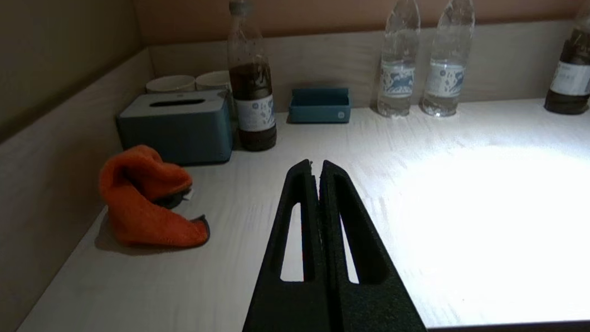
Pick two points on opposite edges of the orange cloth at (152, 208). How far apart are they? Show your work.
Physical size ≈ 12.7 cm
Endpoints: (130, 148), (167, 248)
Apparent size = √((167 − 130)² + (248 − 148)²) = 107 px
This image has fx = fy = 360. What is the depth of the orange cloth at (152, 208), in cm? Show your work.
Distance from the camera = focal length × physical size ÷ apparent size = 360 × 12.7 ÷ 107 = 42.7 cm
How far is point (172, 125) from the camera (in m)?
0.542
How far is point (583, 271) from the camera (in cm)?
35.4
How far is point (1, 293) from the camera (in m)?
0.319
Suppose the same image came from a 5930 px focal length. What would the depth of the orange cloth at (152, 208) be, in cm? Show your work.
Distance from the camera = focal length × physical size ÷ apparent size = 5930 × 12.7 ÷ 107 = 703.8 cm
